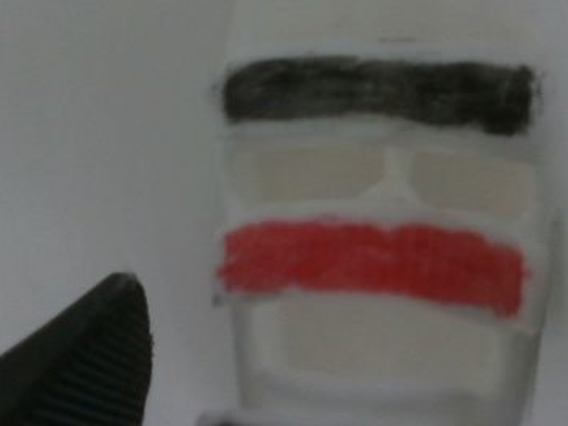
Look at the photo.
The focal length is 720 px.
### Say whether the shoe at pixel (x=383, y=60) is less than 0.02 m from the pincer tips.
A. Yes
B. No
B

